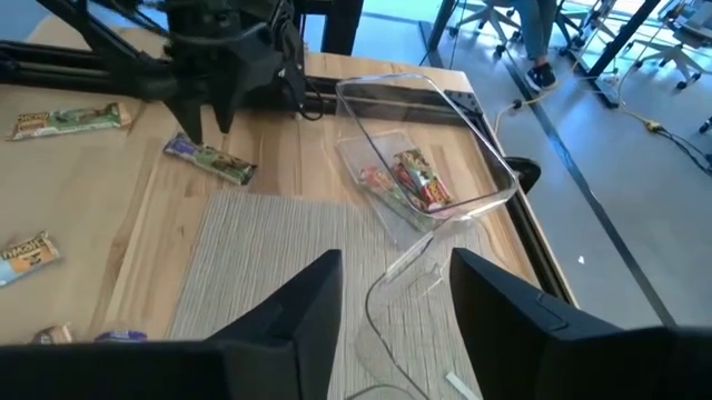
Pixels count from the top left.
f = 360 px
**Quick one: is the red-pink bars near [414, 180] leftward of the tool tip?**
No.

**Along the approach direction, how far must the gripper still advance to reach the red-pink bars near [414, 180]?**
14.8 in.

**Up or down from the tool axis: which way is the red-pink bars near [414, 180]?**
Down.

